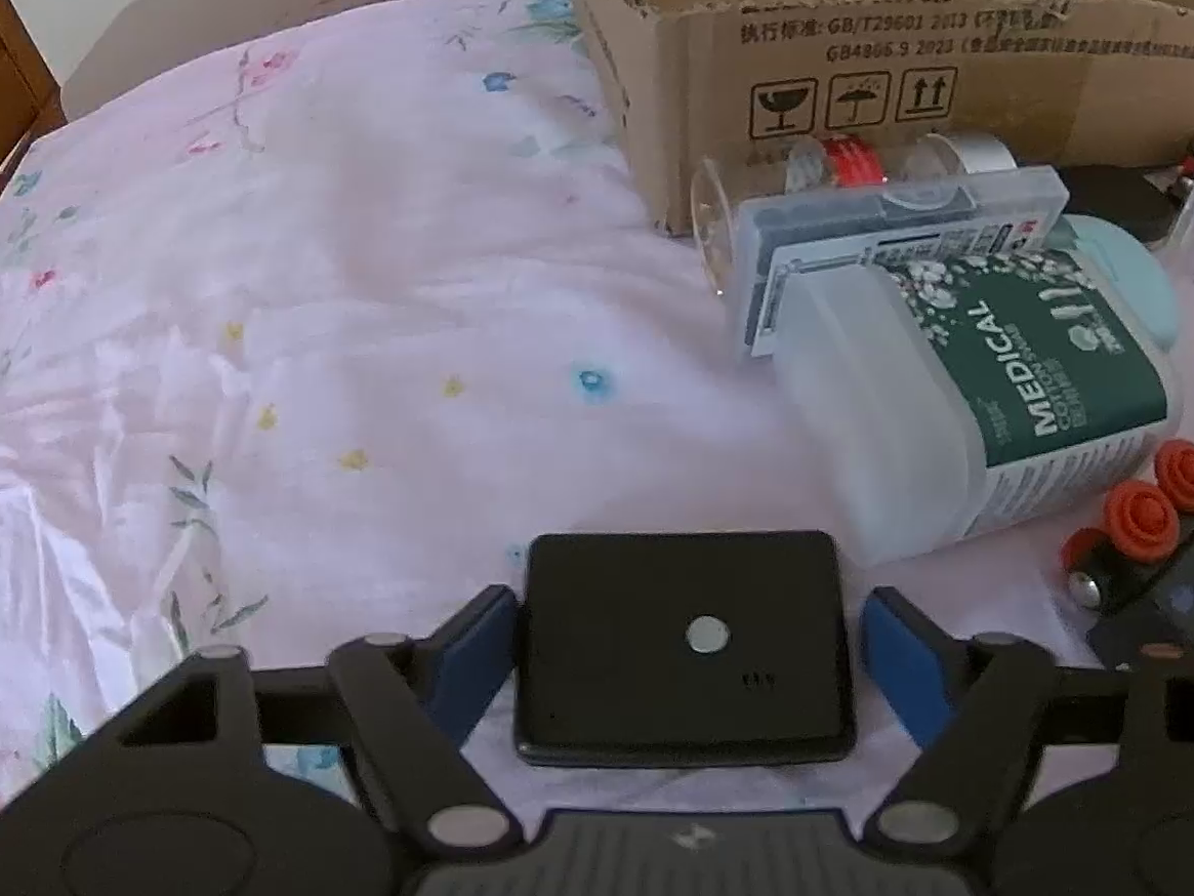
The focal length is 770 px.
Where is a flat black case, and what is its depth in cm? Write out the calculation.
Pixel: (684, 647)
Opposite edges: (515, 652), (848, 647)
Size in pixels = sqrt((848 - 515)**2 + (652 - 647)**2) = 333 px
True size ~ 6.4 cm
Distance from the camera = focal length * true size / size in pixels = 770 * 6.4 / 333 = 14.8 cm
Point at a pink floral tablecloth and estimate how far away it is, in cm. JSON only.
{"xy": [292, 307], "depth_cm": 21.2}
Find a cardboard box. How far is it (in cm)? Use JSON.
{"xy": [907, 40], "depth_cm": 19.3}
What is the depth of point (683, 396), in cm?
19.5
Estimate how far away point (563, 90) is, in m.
0.29
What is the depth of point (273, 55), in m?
0.33
